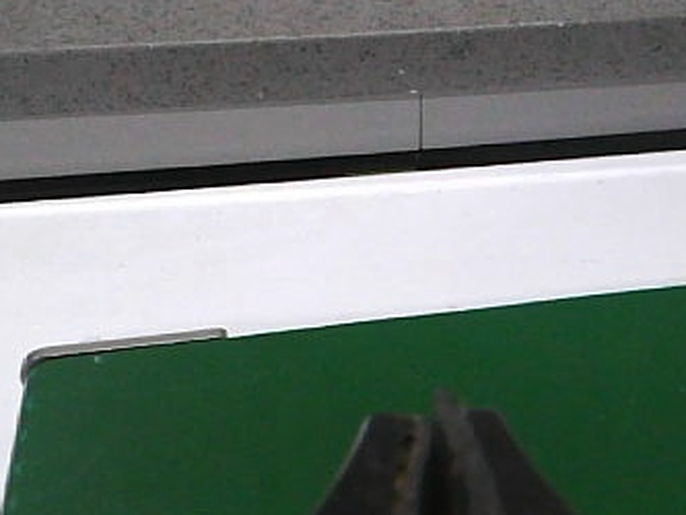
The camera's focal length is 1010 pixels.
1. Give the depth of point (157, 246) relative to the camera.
22.2 inches
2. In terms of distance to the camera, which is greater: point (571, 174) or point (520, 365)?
Point (571, 174)
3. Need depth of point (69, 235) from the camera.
22.6 inches
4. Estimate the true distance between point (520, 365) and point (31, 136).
12.7 inches
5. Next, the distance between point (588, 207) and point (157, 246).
9.5 inches
